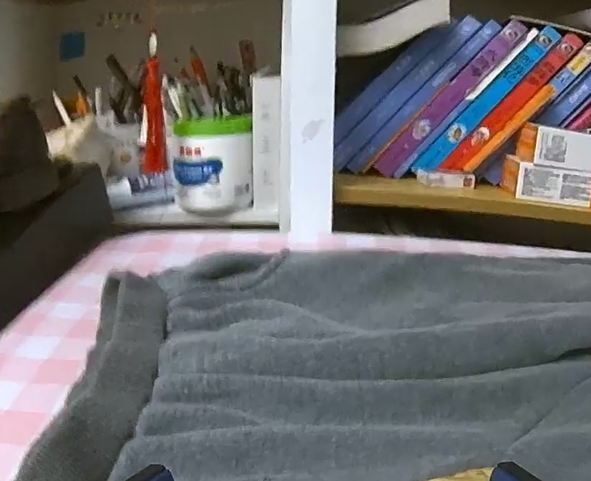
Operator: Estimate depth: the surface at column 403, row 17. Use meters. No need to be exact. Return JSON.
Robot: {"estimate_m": 0.49}
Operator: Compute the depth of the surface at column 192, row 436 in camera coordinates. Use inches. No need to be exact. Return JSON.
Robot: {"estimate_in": 8}
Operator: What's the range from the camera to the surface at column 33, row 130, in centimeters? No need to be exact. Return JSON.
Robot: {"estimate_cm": 42}
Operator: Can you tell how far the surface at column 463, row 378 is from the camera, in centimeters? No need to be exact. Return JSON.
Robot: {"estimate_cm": 24}
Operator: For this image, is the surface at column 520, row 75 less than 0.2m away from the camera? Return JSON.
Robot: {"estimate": false}
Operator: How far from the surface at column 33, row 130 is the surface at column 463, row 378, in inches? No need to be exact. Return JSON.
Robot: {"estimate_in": 16}
